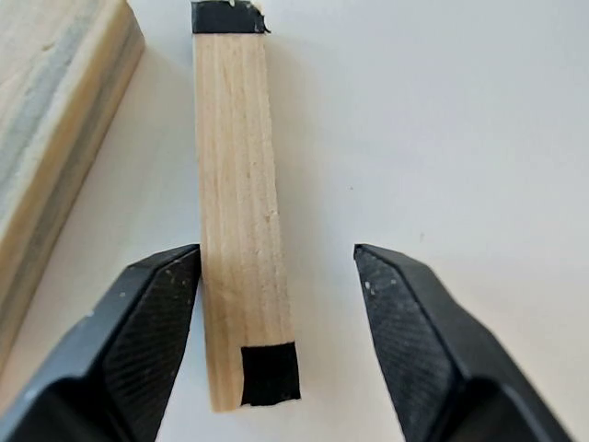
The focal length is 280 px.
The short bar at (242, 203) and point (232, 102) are 4 centimeters apart.
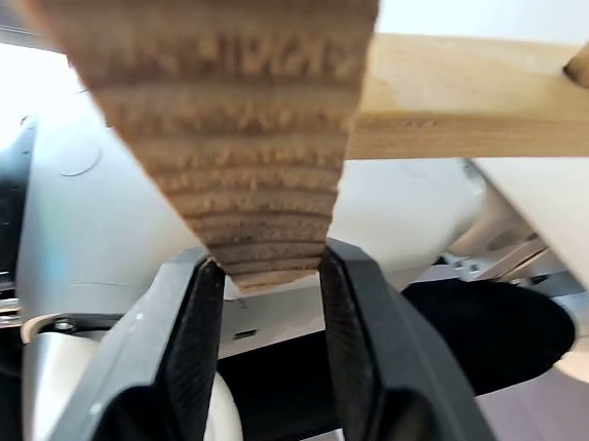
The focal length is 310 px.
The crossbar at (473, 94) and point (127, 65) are 9 centimeters apart.
